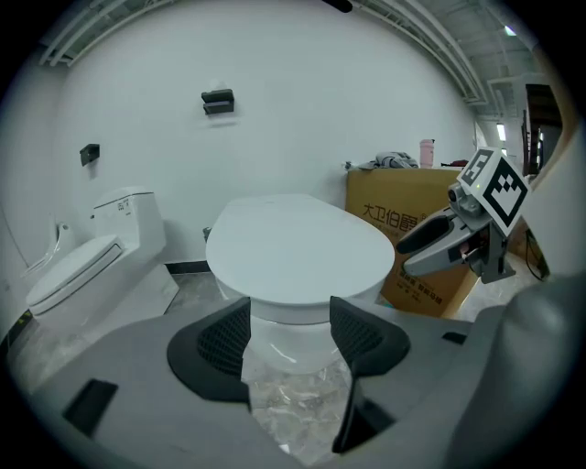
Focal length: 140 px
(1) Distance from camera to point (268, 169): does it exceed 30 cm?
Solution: yes
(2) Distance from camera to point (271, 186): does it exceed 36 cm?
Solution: yes
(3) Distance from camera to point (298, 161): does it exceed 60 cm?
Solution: yes
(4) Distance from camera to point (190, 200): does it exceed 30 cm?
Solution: yes
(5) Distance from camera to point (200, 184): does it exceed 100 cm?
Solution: no
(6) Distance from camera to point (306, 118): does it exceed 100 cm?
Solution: no
